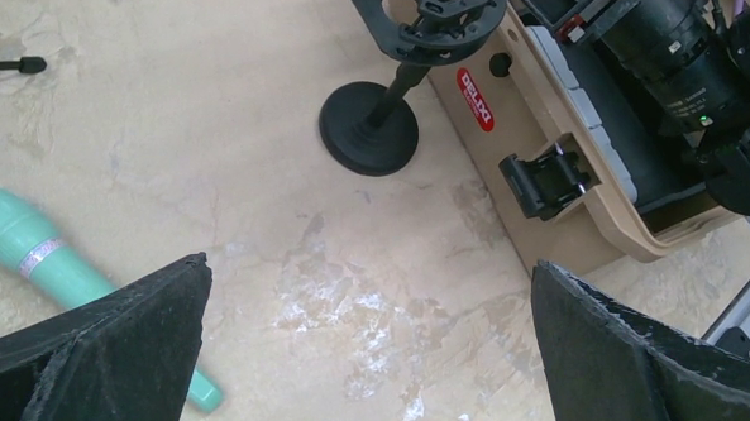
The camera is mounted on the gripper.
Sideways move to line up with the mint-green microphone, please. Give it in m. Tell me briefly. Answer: 0.276 metres left, roughly.
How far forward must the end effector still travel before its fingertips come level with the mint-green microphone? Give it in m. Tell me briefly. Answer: Around 0.155 metres forward.
